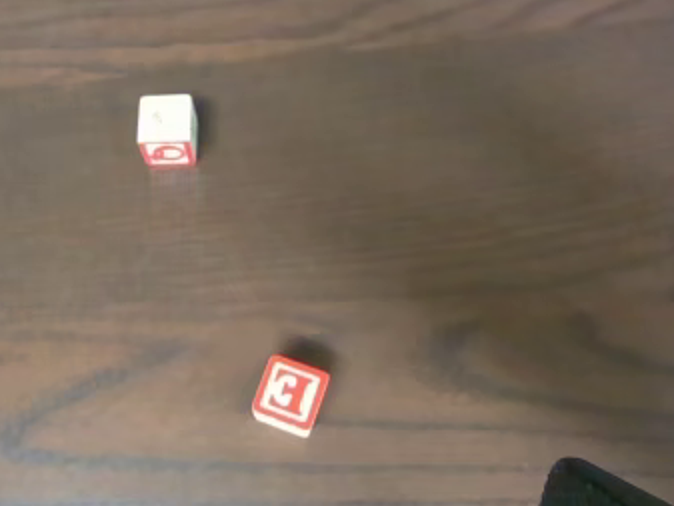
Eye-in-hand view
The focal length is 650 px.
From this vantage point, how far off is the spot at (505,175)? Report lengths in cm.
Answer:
39.6 cm, roughly.
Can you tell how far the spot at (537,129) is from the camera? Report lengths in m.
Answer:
Maybe 0.409 m.
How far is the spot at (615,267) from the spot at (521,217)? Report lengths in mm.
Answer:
The distance is about 54 mm.
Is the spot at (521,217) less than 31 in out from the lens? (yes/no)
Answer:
yes
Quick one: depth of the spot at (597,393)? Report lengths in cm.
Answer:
35.4 cm, roughly.
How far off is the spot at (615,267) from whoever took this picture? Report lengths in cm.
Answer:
Close to 38.0 cm.
